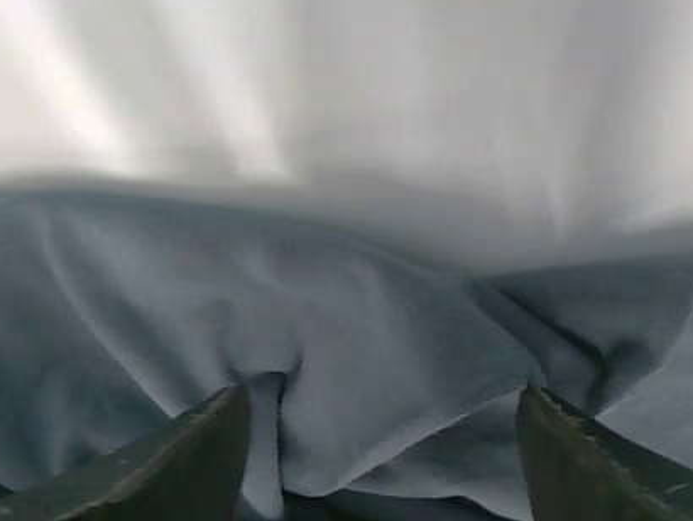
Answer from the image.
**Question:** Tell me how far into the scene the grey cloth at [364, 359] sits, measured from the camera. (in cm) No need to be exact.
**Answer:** Approx. 15 centimeters

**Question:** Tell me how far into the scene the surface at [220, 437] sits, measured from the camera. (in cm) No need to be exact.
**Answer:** Approx. 12 centimeters

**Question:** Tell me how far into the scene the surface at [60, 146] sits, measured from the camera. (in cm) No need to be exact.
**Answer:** Approx. 17 centimeters

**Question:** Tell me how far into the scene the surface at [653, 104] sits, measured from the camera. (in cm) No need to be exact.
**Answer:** Approx. 12 centimeters

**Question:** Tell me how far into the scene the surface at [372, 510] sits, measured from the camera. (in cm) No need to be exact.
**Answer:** Approx. 18 centimeters

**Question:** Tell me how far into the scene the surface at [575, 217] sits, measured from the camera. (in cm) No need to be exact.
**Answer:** Approx. 14 centimeters

